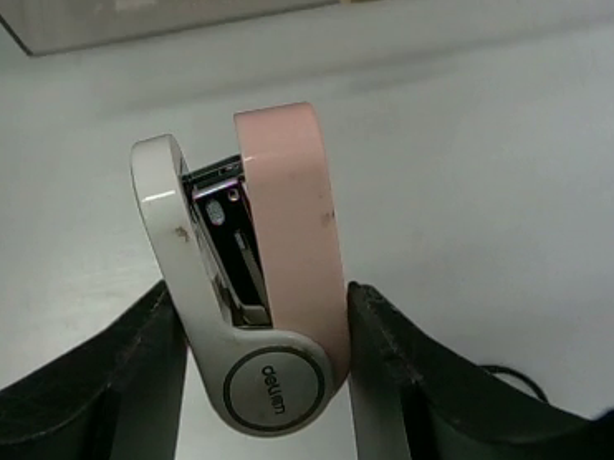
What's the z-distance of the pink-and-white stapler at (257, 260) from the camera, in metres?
0.129 m
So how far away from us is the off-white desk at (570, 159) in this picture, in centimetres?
39.6 cm
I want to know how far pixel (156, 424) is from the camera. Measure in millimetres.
104 mm
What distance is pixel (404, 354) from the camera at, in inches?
3.9 in
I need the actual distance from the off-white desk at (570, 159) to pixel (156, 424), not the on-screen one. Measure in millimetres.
351 mm
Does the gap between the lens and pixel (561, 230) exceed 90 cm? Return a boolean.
false
